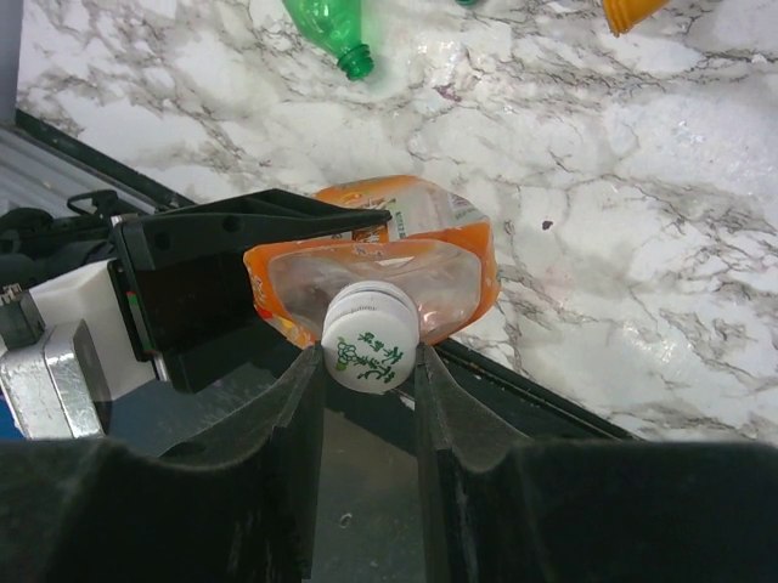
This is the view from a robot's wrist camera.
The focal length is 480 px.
> How far forward, along the gripper's axis, is the green bottle at (331, 23) from the tips of the jaws?
[A] 0.348 m
[B] 1.409 m
[C] 2.832 m
[D] 0.701 m
[A]
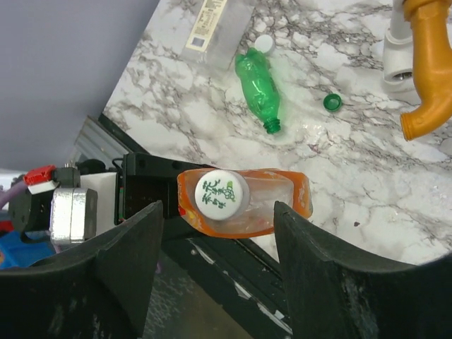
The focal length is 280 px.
> How far forward, along the gripper's axis, is the slim green bottle from the tips of the jaws?
[A] 0.349 m
[B] 0.222 m
[C] 0.141 m
[A]
